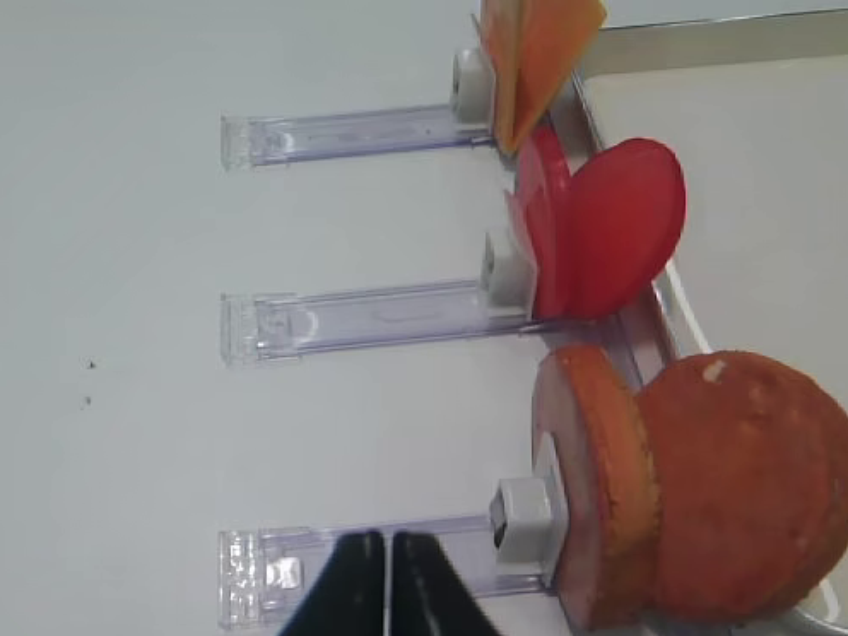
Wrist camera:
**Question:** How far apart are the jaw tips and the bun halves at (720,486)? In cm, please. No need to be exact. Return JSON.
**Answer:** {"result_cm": 20}

